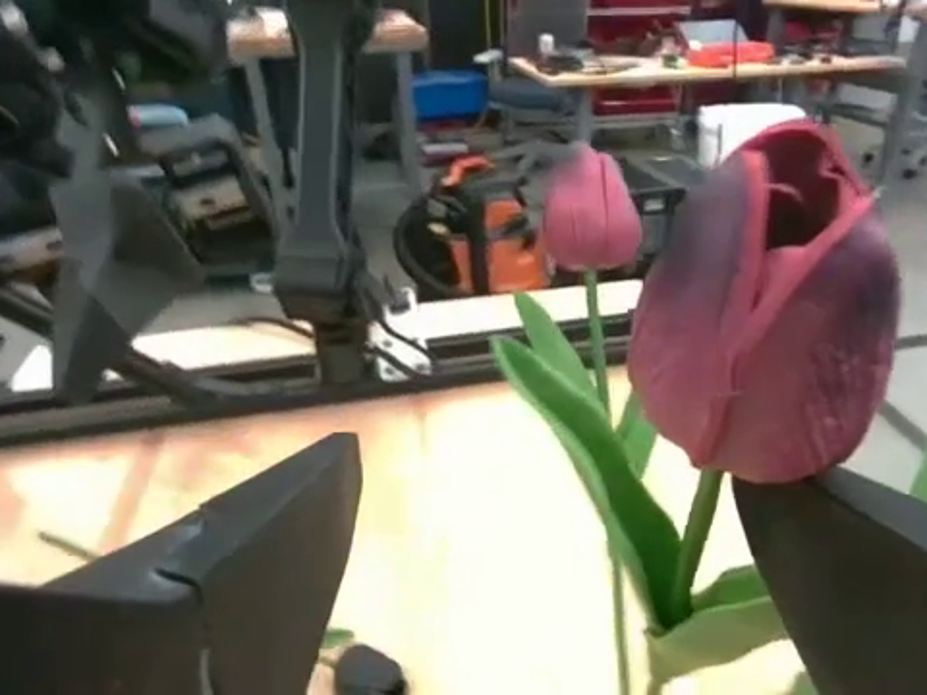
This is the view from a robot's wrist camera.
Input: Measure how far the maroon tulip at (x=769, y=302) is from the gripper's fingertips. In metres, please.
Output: roughly 0.050 metres
